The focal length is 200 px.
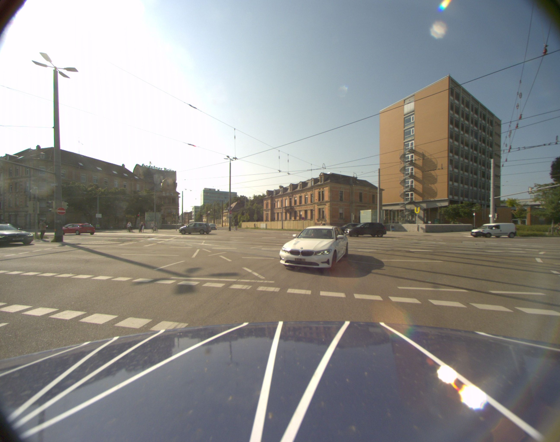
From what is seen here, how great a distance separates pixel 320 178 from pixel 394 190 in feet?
91.6

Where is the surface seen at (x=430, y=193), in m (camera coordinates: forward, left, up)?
(52.07, -39.41, 7.77)

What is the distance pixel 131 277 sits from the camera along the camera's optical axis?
6.26m

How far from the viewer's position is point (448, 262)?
8.75 metres

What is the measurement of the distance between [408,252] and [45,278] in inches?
621

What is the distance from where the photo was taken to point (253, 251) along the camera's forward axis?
11556mm

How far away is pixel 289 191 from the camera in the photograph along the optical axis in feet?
215

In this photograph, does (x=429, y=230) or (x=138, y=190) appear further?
(x=138, y=190)

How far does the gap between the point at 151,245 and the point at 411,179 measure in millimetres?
64148

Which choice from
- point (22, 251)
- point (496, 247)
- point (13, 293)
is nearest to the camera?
point (13, 293)

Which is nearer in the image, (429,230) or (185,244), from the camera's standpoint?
(185,244)

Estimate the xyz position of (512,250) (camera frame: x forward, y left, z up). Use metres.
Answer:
(12.10, -14.21, -1.71)

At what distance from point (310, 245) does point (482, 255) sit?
33.9 ft

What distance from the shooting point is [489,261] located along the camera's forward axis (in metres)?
9.12

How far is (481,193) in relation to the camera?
2400 inches

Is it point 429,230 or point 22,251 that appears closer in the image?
point 22,251

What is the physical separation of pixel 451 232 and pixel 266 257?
38690 mm

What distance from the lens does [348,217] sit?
4816 cm

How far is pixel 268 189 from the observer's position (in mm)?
73093

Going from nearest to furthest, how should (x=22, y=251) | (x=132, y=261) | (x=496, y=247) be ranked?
1. (x=132, y=261)
2. (x=22, y=251)
3. (x=496, y=247)

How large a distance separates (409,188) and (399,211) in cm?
777

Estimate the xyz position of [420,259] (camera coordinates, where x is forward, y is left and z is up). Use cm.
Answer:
(939, -668, -175)

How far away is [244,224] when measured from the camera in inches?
3141
